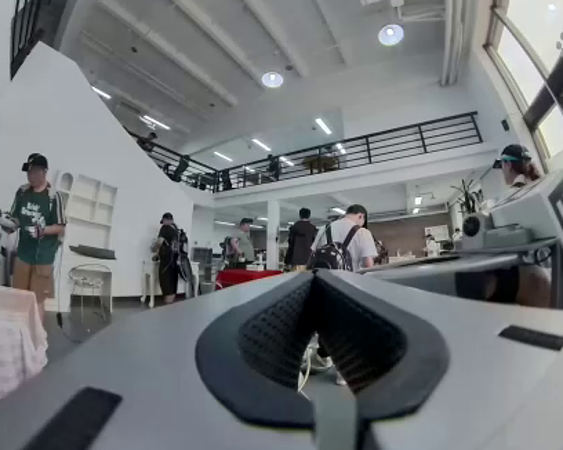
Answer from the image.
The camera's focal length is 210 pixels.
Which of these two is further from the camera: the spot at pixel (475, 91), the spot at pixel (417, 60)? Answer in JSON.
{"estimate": "spot at pixel (417, 60)"}
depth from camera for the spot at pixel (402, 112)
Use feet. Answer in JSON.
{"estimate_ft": 13.1}
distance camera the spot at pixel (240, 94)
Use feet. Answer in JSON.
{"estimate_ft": 19.8}
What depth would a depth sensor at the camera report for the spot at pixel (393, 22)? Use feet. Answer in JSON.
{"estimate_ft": 8.9}
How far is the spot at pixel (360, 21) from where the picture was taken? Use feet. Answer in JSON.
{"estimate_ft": 9.8}
